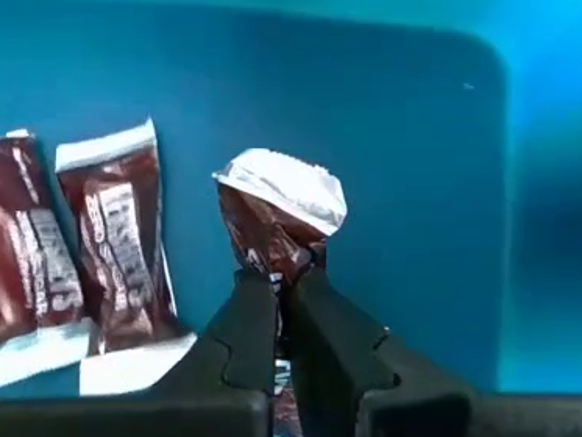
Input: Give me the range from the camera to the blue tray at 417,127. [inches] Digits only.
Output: 6.2
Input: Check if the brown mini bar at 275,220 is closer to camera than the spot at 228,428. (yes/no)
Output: no
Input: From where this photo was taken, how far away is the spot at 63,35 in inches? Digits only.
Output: 6.2
